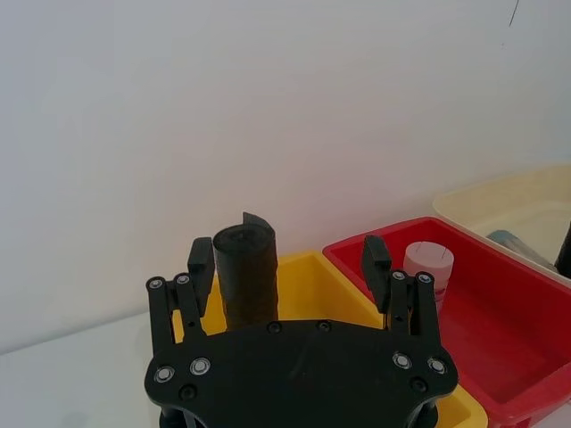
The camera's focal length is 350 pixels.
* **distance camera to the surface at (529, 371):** 36.2 cm.
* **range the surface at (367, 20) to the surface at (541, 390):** 39.9 cm.
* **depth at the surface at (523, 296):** 40.5 cm.
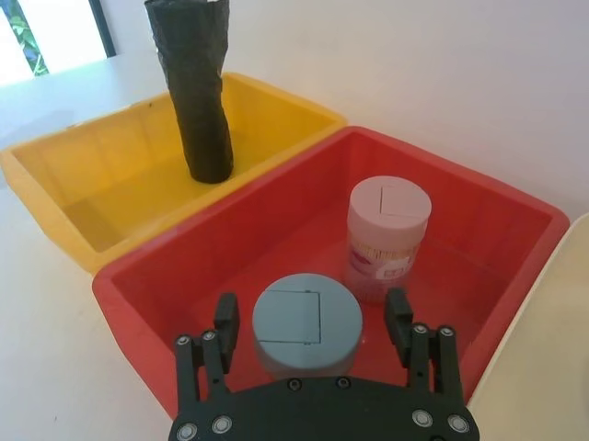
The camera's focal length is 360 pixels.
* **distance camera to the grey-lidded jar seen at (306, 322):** 16.3 cm.
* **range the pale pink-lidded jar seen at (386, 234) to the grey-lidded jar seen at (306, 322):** 7.6 cm.
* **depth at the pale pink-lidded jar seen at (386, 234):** 20.9 cm.
